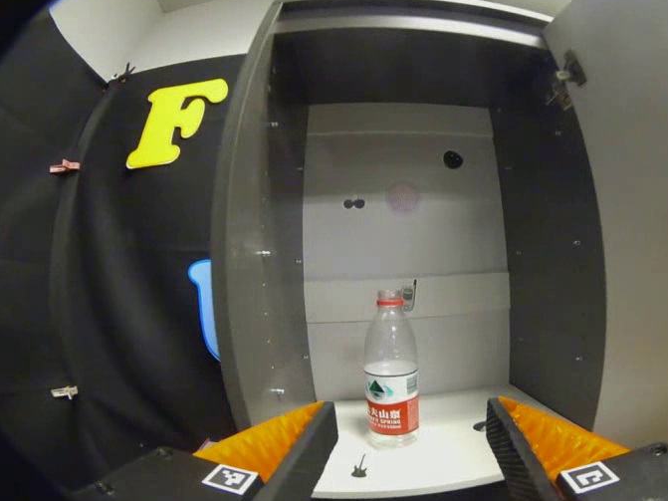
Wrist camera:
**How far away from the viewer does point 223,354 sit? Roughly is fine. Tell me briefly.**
The camera is 9 inches from point 223,354.

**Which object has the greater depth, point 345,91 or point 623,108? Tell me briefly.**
Point 345,91 lies farther out.

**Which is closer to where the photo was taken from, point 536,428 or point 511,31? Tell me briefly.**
That's point 536,428.

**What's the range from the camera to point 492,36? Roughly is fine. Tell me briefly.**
Roughly 11 inches.

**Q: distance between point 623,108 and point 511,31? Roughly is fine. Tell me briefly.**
roughly 8 inches

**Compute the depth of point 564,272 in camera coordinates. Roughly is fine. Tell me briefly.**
It's roughly 12 inches from the lens.

